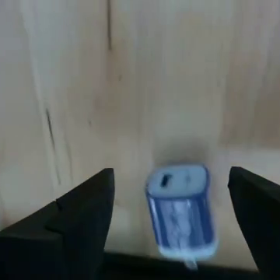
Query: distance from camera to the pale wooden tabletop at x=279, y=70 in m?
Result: About 0.12 metres
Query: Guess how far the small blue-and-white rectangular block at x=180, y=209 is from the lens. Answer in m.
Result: About 0.13 metres
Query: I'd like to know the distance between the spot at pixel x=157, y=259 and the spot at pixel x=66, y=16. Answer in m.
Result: About 0.17 metres
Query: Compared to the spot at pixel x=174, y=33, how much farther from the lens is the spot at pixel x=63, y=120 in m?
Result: About 0.03 metres
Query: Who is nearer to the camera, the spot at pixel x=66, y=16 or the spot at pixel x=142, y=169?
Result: The spot at pixel x=66, y=16
